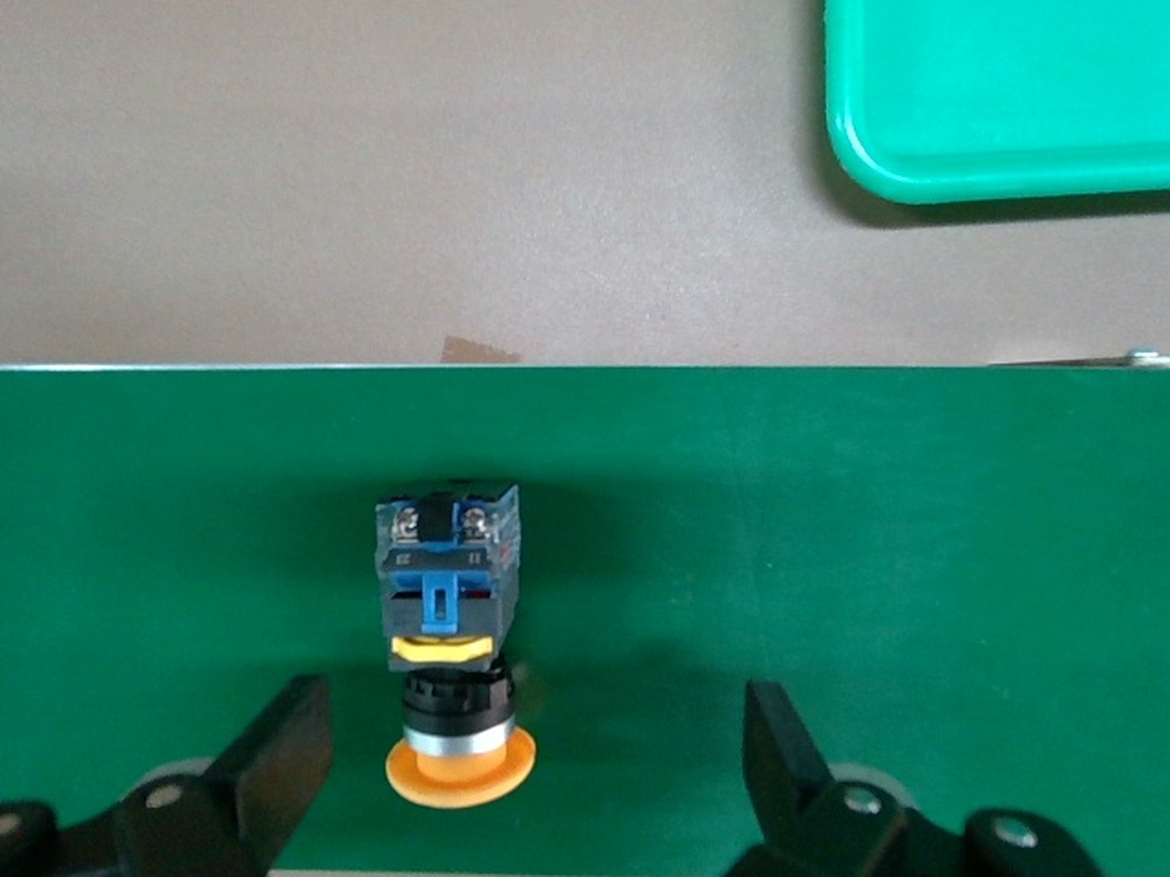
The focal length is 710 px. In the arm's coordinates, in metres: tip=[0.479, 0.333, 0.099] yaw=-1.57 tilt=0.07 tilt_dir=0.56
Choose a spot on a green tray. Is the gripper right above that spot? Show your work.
Green tray: at (989, 99)
Going straight down, the gripper lands at: (554, 648)
Offset right in the picture ≈ 0.152 m
Offset up in the picture ≈ 0.174 m
Picture right, in the arm's axes = (cos(yaw), sin(yaw)) = (cos(-1.57), sin(-1.57)) = (0.001, -1.000)
Picture up, in the arm's axes = (-sin(yaw), cos(yaw)) = (1.000, 0.001)
Move = offset right · picture right + offset up · picture up = 0.152 · (0.001, -1.000) + 0.174 · (1.000, 0.001) = (0.174, -0.152) m
New position = tip + move = (0.479, 0.333) + (0.174, -0.152) = (0.653, 0.181) m
Distance to move = √(0.174² + (-0.152)²) = 0.231 m
Lined up (within 0.02 m)? 0.231 ≥ 0.02, so no
